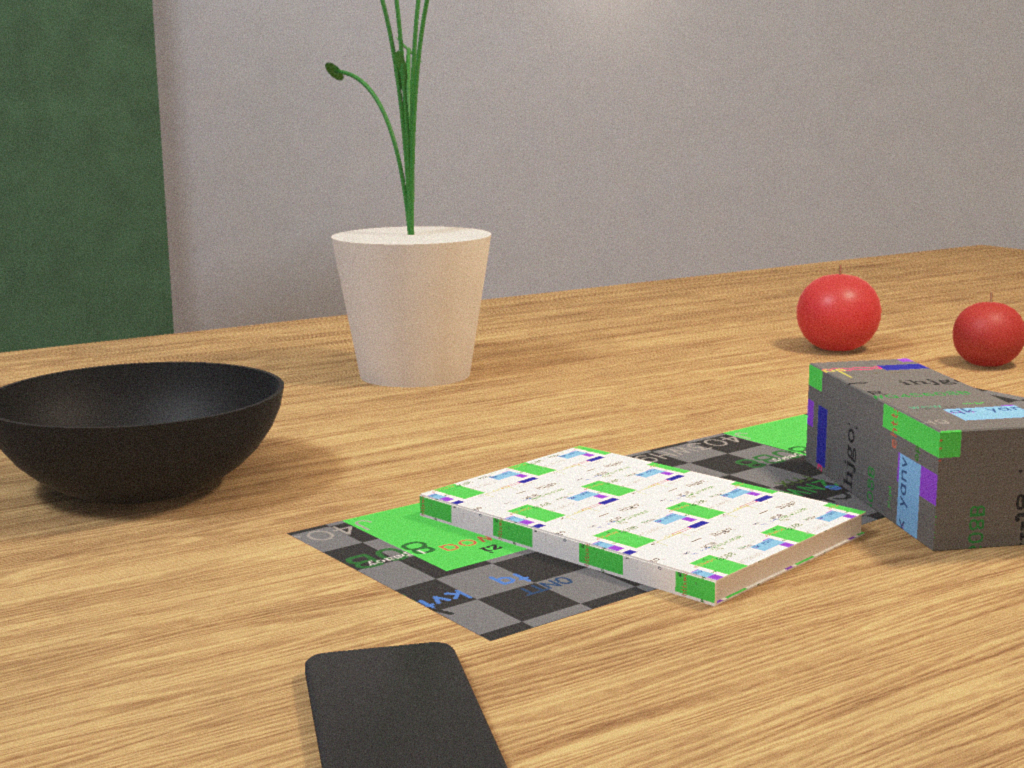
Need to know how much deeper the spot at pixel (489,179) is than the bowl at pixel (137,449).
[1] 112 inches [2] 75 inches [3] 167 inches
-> [1]
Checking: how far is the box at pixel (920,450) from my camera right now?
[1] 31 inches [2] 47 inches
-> [1]
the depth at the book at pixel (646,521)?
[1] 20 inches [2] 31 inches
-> [2]
